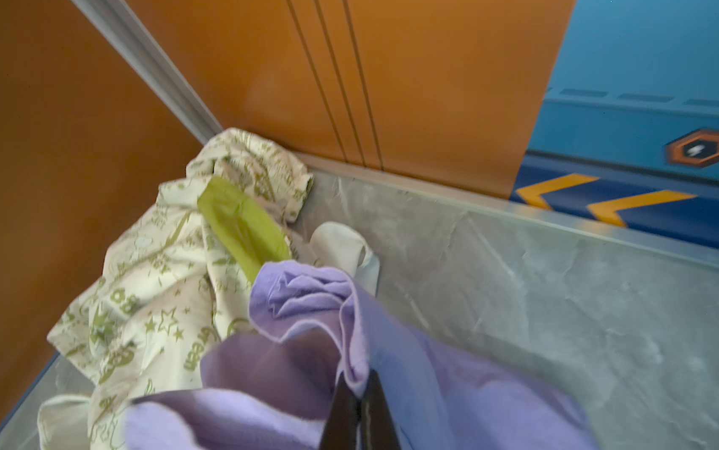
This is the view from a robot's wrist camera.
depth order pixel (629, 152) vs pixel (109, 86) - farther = Pixel (109, 86).
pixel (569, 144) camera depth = 31.2cm.
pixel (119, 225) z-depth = 54.5cm.
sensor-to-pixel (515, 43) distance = 25.6cm.
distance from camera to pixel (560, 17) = 22.7cm.
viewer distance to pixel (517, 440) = 25.2cm.
